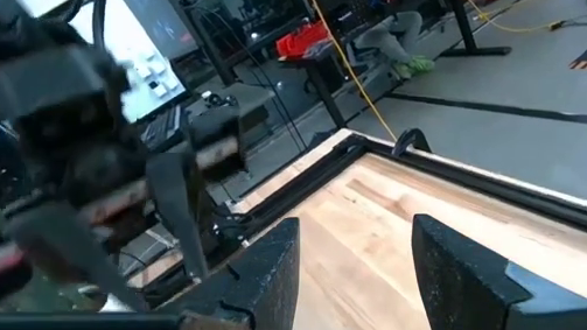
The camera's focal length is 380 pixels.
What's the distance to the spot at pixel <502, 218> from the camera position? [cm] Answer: ~45.9 centimeters.
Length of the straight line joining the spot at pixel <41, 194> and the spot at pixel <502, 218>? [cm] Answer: ~47.3 centimeters.
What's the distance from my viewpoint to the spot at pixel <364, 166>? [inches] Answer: ~29.8 inches.
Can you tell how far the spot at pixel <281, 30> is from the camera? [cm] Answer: ~349.1 centimeters.
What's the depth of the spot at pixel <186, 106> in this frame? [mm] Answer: ~1443 millimeters.
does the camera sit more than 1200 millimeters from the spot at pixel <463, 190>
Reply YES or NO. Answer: NO.
